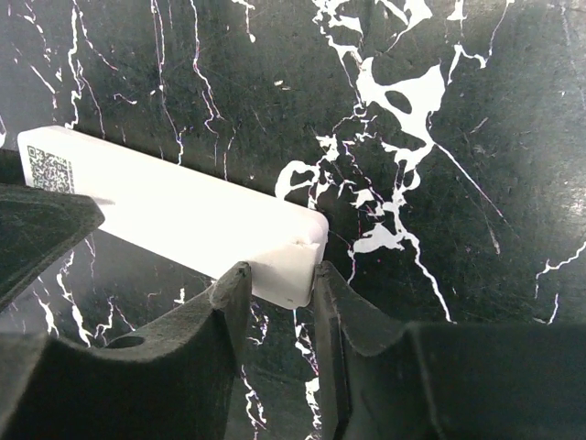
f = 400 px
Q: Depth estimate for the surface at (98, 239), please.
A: Roughly 8.7 in from the viewpoint.
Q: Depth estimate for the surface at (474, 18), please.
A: Roughly 4.3 in from the viewpoint.
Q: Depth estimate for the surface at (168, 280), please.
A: Roughly 8.2 in from the viewpoint.
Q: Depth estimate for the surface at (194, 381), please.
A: Roughly 2.8 in from the viewpoint.
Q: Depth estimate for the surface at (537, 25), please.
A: Roughly 4.1 in from the viewpoint.
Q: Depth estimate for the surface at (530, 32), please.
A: Roughly 4.1 in from the viewpoint.
